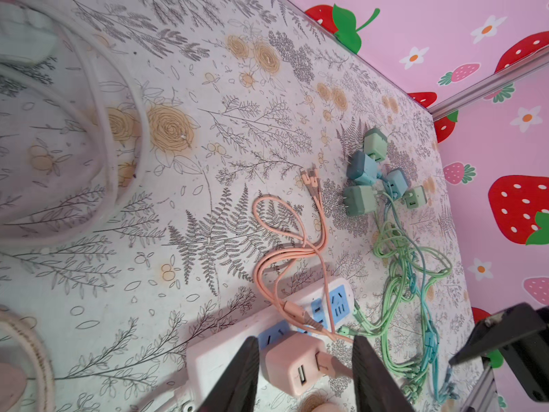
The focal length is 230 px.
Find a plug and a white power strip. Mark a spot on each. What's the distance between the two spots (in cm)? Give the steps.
Plug: pixel (288, 361), depth ≈ 17.5 cm
White power strip: pixel (210, 355), depth ≈ 17.8 cm
Difference across the image ≈ 6.0 cm
Depth difference = 17.8 − 17.5 = 0.3 cm
Distance = √(difference across the image² + depth difference²) = √(6.0² + 0.3²) = 6.0 cm
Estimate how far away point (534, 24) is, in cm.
51.1
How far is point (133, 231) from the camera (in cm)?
18.4
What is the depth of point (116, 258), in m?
0.17
